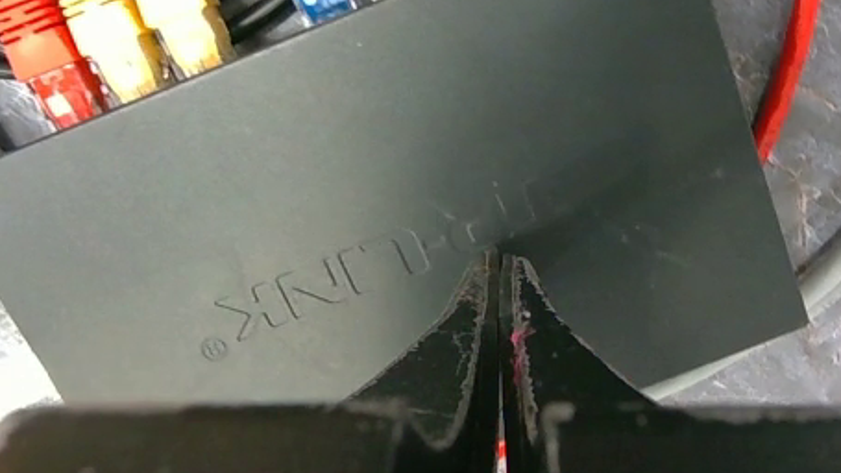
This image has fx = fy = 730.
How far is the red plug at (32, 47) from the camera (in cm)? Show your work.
Actual size ≈ 1.3 cm
Edge pixels: (9, 60), (66, 30)
Size in pixels = sqrt((66 - 9)^2 + (60 - 30)^2) = 64 px
Depth = focal length * actual size / size in pixels = 730 * 1.3 / 64 = 14.8 cm
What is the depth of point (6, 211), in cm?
14.6
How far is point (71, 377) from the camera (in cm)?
15.5
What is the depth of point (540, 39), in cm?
14.1
